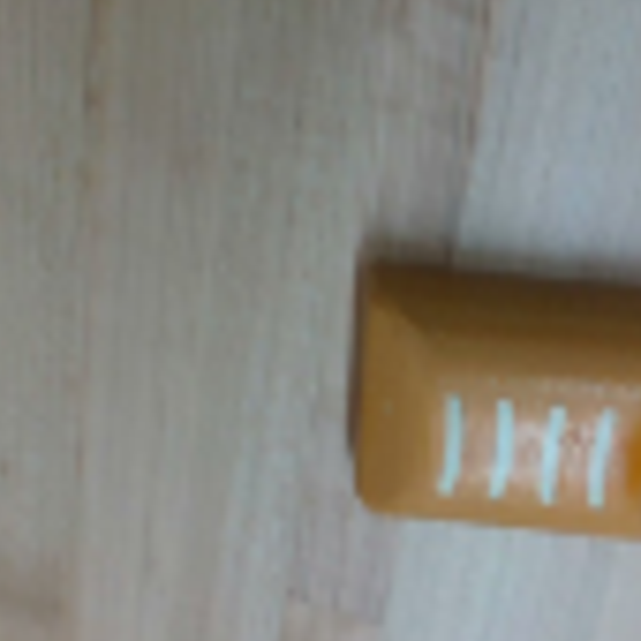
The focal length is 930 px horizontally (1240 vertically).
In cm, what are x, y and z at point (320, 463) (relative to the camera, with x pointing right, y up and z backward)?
(0.0, -3.3, -28.5)

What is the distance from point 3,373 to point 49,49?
7.5cm

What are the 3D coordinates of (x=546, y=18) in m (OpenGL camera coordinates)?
(0.059, 0.059, -0.243)

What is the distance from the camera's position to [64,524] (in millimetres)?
297

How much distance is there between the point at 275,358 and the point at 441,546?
71 mm

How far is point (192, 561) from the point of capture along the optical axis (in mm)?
298

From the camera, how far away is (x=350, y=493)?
28.8 centimetres

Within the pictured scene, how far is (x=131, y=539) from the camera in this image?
0.974ft

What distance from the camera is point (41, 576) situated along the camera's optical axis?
0.994 ft

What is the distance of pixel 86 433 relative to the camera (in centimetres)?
28.7

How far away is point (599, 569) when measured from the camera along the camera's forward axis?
0.291 m

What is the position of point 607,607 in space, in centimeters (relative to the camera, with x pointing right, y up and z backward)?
(9.2, -6.9, -29.5)

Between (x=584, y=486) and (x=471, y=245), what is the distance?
0.059 m

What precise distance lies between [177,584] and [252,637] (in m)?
0.028

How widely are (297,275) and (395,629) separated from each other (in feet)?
0.320

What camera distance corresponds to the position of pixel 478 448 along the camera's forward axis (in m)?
0.251

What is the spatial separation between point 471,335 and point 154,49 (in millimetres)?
101

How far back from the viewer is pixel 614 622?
29.7 cm
